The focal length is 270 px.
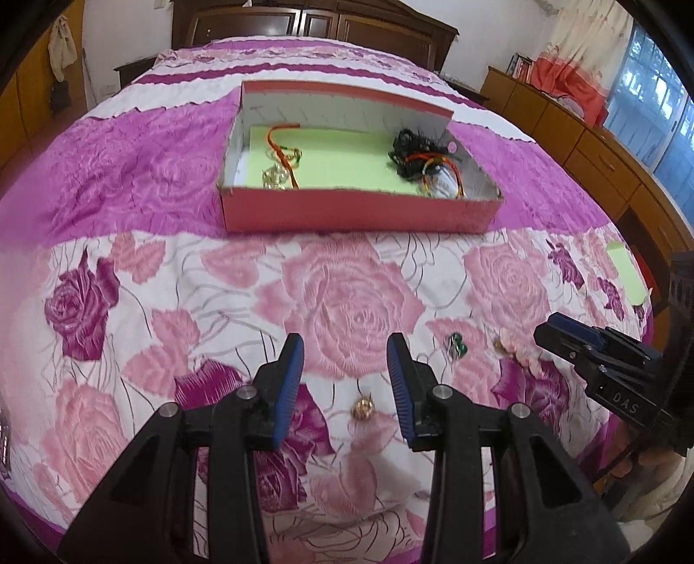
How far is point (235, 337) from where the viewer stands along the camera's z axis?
0.150 metres

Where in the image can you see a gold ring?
(363, 409)

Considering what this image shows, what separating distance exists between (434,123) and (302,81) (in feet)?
0.587

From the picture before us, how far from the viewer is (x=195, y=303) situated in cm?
15.5

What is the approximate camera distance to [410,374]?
0.089 meters

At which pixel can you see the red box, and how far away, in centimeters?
[356, 213], 20.5 centimeters

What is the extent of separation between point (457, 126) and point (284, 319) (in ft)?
1.992

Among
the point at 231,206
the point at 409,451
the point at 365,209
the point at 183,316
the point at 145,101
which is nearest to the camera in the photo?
the point at 409,451

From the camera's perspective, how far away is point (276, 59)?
75.3 cm

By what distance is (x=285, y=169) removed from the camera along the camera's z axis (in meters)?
0.259

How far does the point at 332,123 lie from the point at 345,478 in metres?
0.344

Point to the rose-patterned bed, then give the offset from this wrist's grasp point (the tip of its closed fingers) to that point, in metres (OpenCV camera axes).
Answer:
(130,182), offset (-0.235, -0.139, 0.081)

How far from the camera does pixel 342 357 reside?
0.159 meters

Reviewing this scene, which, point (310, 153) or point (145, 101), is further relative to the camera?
point (145, 101)

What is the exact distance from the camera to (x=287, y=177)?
25.1 cm

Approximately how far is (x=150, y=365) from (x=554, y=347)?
0.290 m

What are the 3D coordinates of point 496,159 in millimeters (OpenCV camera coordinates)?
(304, -233, 428)

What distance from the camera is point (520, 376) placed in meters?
0.169

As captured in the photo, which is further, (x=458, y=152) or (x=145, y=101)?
(x=145, y=101)

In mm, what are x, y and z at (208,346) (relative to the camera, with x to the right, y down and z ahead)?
(-81, 42, 142)
